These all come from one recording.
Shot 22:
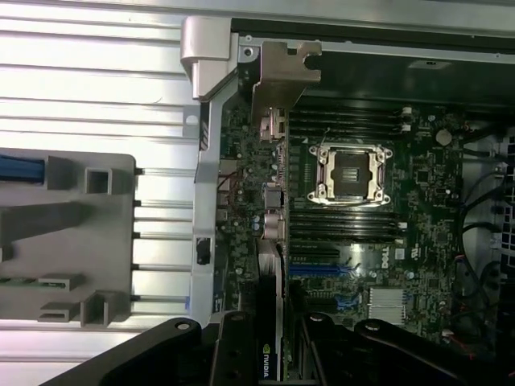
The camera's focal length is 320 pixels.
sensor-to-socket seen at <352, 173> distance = 37.9 centimetres
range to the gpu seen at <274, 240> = 15.0 centimetres
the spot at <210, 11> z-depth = 38.8 centimetres
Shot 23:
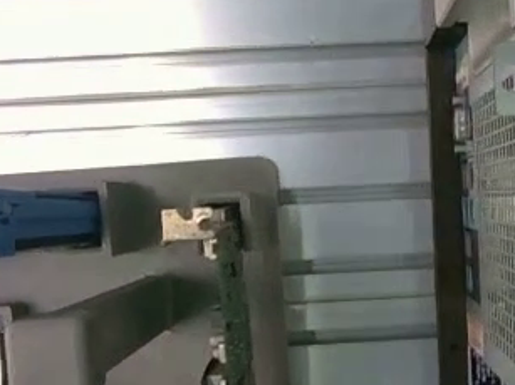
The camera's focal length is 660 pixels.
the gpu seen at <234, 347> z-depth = 29.8 centimetres
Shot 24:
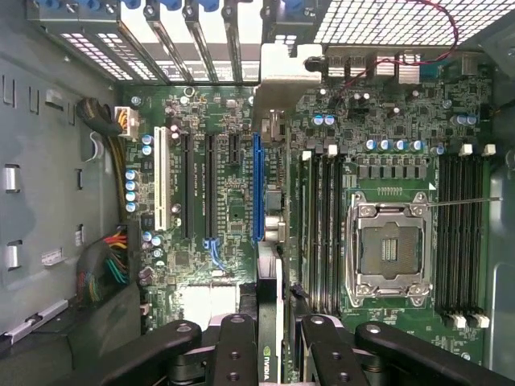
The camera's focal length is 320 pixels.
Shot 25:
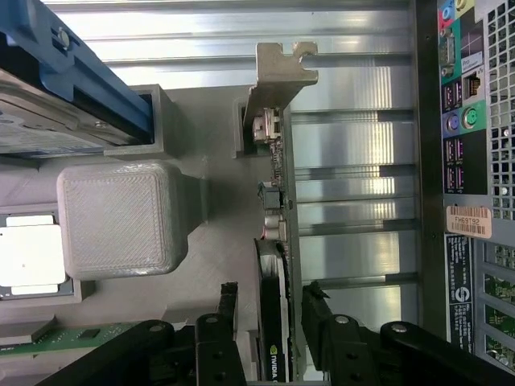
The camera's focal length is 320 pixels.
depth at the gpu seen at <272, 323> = 14.3 centimetres
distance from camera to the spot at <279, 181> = 14.6 centimetres
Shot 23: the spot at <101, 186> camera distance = 33.9 centimetres
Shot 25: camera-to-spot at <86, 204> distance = 7.4 centimetres
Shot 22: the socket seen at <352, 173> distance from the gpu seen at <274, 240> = 25.8 centimetres
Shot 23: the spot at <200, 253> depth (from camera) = 37.3 centimetres
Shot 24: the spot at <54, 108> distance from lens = 18.8 centimetres
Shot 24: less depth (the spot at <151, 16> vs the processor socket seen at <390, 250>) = the spot at <151, 16>
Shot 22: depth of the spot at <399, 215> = 38.3 centimetres
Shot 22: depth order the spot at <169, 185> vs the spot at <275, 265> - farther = the spot at <169, 185>
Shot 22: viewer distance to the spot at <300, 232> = 38.0 centimetres
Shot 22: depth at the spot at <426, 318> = 39.2 centimetres
